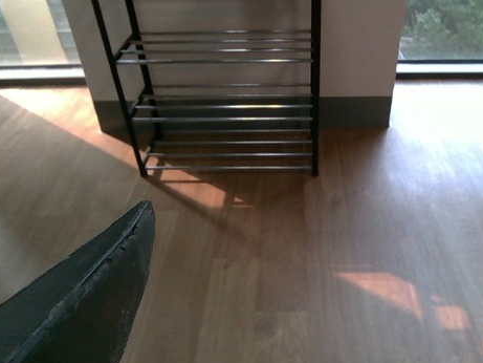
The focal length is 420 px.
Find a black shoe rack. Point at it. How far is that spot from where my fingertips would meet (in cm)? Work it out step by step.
Where the fingertips would meet: at (327, 216), depth ~ 10.0 cm
Black shoe rack: at (170, 107), depth ~ 124.5 cm
Forward = object depth - fingertip depth = 124.5 - 10.0 = 114.5 cm
Right of the fingertips ~ -37.9 cm
Down from the fingertips ~ -6.7 cm
Total distance = sqrt(forward**2 + right**2 + down**2) = sqrt(114.5**2 + (-37.9)**2 + (-6.7)**2) = 120.8 cm
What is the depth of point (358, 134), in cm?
126.9
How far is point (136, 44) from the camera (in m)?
1.127
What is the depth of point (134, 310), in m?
0.090
